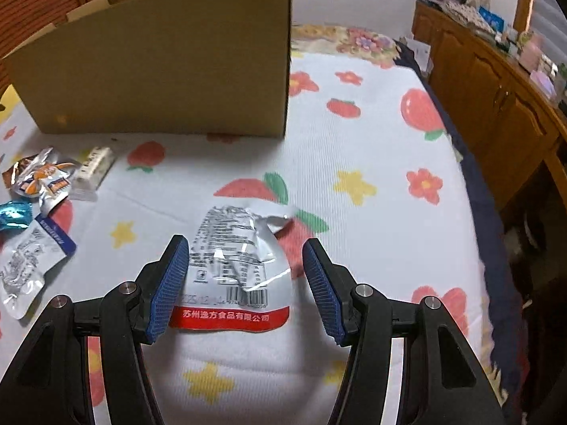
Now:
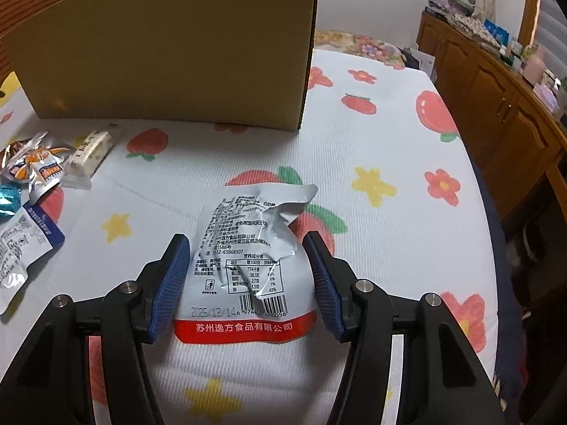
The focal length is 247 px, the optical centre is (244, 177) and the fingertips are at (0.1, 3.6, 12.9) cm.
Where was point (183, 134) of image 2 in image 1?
[178, 146]
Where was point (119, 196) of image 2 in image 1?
[123, 206]
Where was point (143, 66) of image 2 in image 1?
[137, 85]
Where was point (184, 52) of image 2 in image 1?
[174, 72]
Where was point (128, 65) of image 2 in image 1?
[124, 85]
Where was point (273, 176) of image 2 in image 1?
[259, 182]
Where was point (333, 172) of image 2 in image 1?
[316, 176]
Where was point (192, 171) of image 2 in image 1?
[187, 180]
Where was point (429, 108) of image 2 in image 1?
[414, 106]
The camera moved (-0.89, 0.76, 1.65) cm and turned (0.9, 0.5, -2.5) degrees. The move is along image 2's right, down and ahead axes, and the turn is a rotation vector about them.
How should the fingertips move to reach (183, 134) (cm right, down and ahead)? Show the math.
Same point in image 1: (178, 146)
Lens distortion: too large to triangulate
Estimated depth ≈ 18.2 cm
Right of the camera ≈ -4.7 cm
Down from the camera ≈ -3.3 cm
Offset = (right, down, depth) − fingertips = (-4.7, -3.3, 18.2) − (0.1, 3.6, 12.9) = (-4.8, -6.9, 5.3) cm
Between the fingers? no
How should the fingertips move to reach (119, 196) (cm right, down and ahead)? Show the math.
Same point in image 1: (123, 206)
Lens distortion: too large to triangulate
Estimated depth ≈ 14.6 cm
Right of the camera ≈ -8.2 cm
Down from the camera ≈ 1.2 cm
Offset = (right, down, depth) − fingertips = (-8.2, 1.2, 14.6) − (0.1, 3.6, 12.9) = (-8.3, -2.4, 1.7) cm
Between the fingers? no
